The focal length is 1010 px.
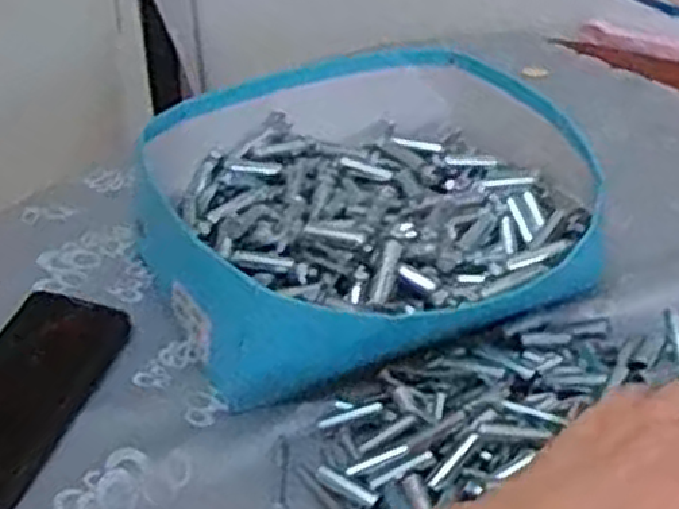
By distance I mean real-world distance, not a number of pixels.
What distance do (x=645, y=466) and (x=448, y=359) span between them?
7.45 inches

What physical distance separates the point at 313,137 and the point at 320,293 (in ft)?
0.619

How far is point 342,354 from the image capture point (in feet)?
1.978

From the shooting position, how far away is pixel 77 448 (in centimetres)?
58.5

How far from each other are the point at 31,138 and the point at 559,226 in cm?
93.9

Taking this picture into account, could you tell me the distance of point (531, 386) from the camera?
609 mm

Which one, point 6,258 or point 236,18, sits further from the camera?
point 236,18

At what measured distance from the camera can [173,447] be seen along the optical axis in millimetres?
592

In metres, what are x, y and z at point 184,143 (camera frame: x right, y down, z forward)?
(-0.111, -0.079, 0.719)

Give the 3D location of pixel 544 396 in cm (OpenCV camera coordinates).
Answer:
(11.9, 8.3, 60.3)

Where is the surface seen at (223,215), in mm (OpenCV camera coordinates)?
(-77, -26, 666)

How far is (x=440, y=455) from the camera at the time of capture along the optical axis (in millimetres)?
560

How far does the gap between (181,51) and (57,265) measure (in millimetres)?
780

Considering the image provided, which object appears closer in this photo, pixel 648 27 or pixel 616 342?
pixel 616 342

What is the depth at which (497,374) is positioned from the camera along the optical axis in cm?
61.4

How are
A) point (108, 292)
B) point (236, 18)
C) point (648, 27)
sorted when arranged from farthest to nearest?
point (236, 18) > point (648, 27) > point (108, 292)

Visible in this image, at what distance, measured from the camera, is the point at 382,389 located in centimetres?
62.8

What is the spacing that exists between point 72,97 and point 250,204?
82.4 cm

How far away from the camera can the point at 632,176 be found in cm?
82.6

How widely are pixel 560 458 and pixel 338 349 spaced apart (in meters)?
0.175

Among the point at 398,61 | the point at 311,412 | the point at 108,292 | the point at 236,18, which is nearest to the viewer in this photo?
the point at 311,412

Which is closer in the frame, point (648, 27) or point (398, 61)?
point (398, 61)

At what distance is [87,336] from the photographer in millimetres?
656
